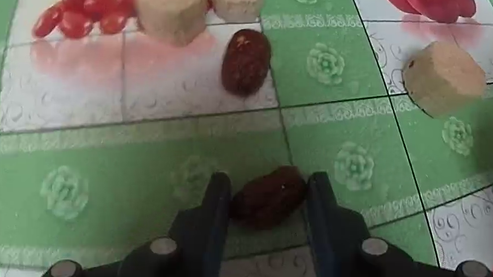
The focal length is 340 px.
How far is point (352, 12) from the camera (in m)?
0.180
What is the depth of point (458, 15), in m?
0.201
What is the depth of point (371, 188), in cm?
14.0
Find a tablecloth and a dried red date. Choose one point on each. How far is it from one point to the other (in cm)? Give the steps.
Tablecloth: pixel (107, 184), depth: about 12.1 cm
Dried red date: pixel (269, 204), depth: about 11.3 cm
Offset in the image plane: about 6.5 cm
Depth offset = 12.1 - 11.3 = 0.8 cm
Total distance = sqrt(offset in the image plane^2 + depth offset^2) = sqrt(6.5^2 + 0.8^2) = 6.5 cm
